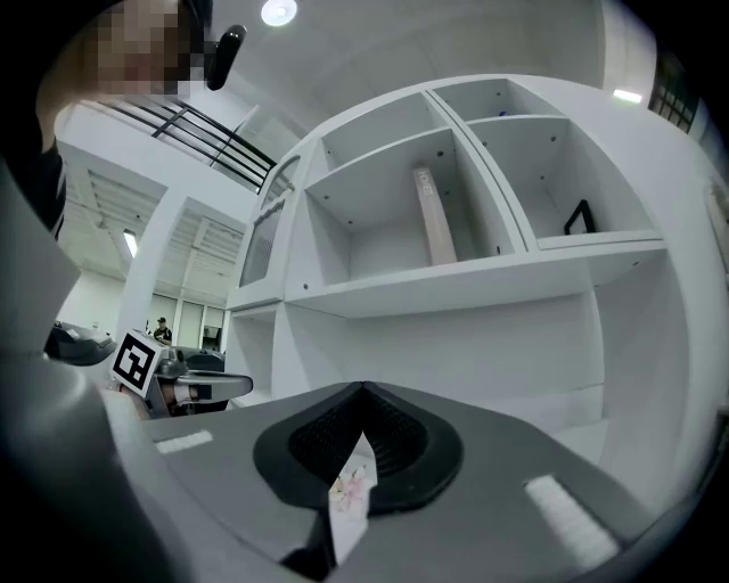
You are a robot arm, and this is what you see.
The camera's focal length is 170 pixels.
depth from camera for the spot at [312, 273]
Along the camera's viewing axis, the spot at [312, 273] is 421 mm out.
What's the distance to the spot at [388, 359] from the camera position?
In camera coordinates, the spot at [388, 359] has a depth of 460 mm.
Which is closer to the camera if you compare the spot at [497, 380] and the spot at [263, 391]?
Of the spot at [497, 380] and the spot at [263, 391], the camera is closer to the spot at [497, 380].
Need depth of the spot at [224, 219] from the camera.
The picture puts the spot at [224, 219] at a depth of 1477 mm.
